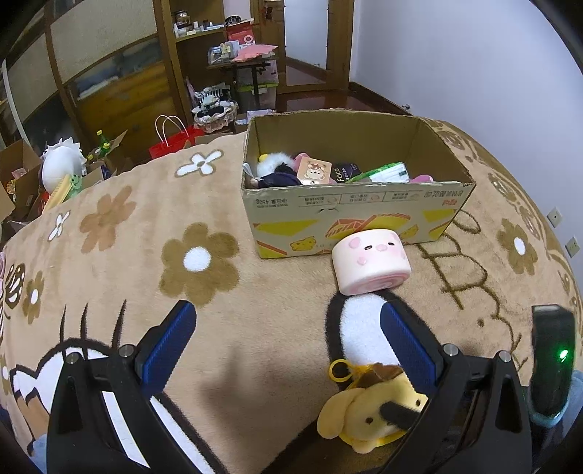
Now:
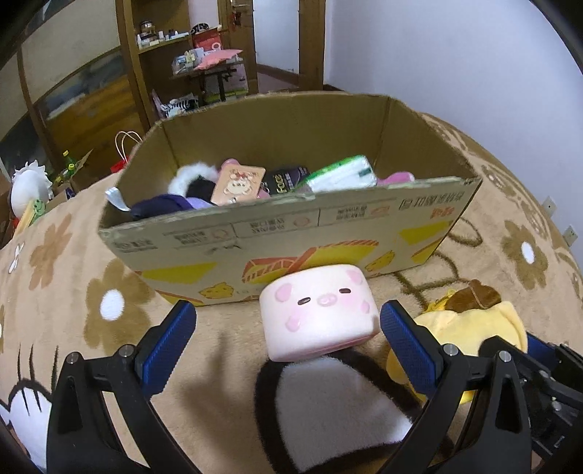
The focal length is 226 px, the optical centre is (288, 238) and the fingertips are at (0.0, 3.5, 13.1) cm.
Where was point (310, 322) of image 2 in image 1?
[372, 260]
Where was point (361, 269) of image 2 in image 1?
[398, 235]
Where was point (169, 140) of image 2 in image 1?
[257, 133]
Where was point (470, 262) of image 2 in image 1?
[471, 244]
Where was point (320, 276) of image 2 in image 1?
[376, 234]
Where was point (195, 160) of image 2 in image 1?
[277, 151]
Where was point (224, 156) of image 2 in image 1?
[298, 150]
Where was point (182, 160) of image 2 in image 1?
[264, 149]
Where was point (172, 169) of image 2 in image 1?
[257, 155]
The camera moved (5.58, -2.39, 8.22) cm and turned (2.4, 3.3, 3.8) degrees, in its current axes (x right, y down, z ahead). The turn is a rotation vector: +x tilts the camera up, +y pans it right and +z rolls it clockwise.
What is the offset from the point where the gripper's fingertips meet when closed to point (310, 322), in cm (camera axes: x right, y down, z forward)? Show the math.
Match in image 1: (372, 260)
Lens distortion: small
With the camera's turn undone = (372, 260) rotated by (-2.4, -3.3, -3.8) degrees = (359, 264)
Disparity in y = 264 − 322 = -58 px
Pixels from centre = 264 − 238 = 26 px
Depth = (focal length × move down − pixels from centre × move ahead) / disparity = (226 × (-2.39) − 26 × 8.22) / (-58) = (-540.14 − 213.72) / (-58) = -753.86 / (-58) = 13.0 cm
Right of the camera ≈ 1.3 cm
Down from the camera ≈ 5.1 cm
Offset = (right, down, depth) − fingertips = (1.3, 5.1, 13.0) − (0.0, 3.5, 13.1) = (1.3, 1.6, -0.1) cm
Is that point where the fingertips would close? maybe
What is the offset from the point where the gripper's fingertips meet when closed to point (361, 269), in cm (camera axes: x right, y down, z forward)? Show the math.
Match in image 1: (398, 235)
Lens distortion: too large to triangulate
Depth by eye ≈ 16.6 cm
Right of the camera ≈ 5.6 cm
Down from the camera ≈ 2.4 cm
Offset = (right, down, depth) − fingertips = (5.6, 2.4, 16.6) − (0.0, 3.5, 13.1) = (5.6, -1.1, 3.5) cm
Is that point where the fingertips would close? no
